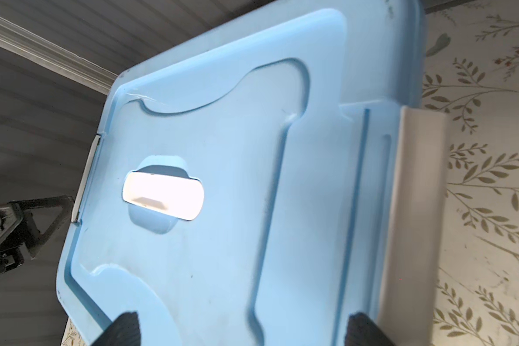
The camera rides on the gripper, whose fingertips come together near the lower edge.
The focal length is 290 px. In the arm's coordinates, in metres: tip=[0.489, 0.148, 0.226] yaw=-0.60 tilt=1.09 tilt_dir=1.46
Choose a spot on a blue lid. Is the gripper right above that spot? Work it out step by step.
Blue lid: at (262, 111)
Spot straight below the gripper: (297, 324)
Error right in the image ≈ -0.010 m
Error up in the image ≈ 0.098 m
Image right, in the arm's axes = (cos(yaw), sin(yaw)) = (cos(-0.60), sin(-0.60)) = (0.825, -0.565)
Image up, in the arm's axes = (-sin(yaw), cos(yaw)) = (0.565, 0.825)
Move = error right · image right + error up · image up = -0.010 · (0.825, -0.565) + 0.098 · (0.565, 0.825) = (0.047, 0.087) m
Target = tip + move = (0.489, 0.148) + (0.047, 0.087) = (0.536, 0.235) m
Length of the move = √(0.047² + 0.087²) = 0.099 m
Lined up (within 0.02 m)? 0.099 ≥ 0.02, so no
